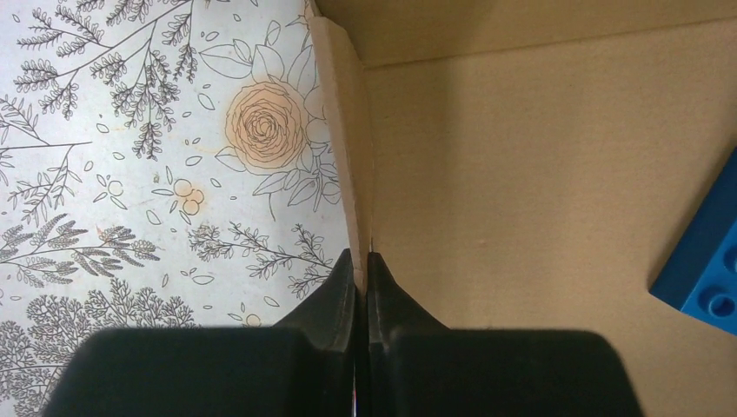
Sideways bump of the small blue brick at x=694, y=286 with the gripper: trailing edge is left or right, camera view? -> left
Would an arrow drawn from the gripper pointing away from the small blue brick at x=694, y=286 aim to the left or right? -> left
